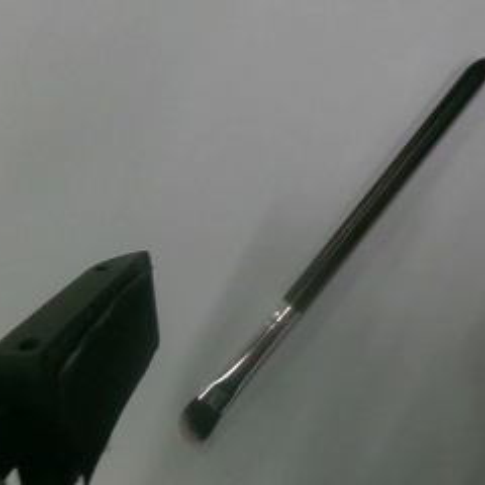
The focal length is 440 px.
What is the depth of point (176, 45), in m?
0.152
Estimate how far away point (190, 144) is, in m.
0.149
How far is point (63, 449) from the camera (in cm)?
6.2
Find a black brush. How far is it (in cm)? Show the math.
Location: (346, 237)
Endpoints: (190, 429), (481, 58)
Span in pixels = √((481 - 190)² + (429 - 58)²) = 472 px
Actual span ≈ 15.2 cm
Distance from the camera = focal length × actual span / span in pixels = 440 × 15.2 / 472 = 14.2 cm
